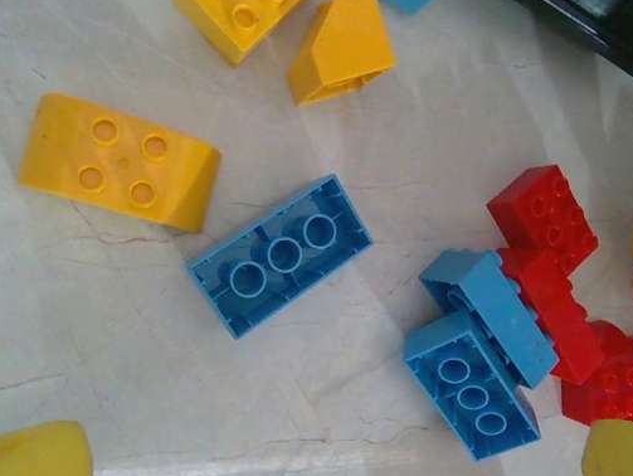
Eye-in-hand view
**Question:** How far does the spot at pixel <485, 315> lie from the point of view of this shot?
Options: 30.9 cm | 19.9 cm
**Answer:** 19.9 cm

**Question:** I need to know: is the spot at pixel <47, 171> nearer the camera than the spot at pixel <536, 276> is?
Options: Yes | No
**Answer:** Yes

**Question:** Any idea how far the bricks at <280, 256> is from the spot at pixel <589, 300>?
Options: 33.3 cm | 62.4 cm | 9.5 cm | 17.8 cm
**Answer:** 17.8 cm

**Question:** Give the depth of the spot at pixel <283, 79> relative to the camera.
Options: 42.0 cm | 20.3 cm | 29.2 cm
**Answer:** 20.3 cm

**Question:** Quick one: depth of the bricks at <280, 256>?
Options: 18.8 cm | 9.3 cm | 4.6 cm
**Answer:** 18.8 cm

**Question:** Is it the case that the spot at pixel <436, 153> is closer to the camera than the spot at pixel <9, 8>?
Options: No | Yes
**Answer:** No

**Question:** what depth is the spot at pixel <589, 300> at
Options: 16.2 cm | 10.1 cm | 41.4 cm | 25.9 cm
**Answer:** 25.9 cm

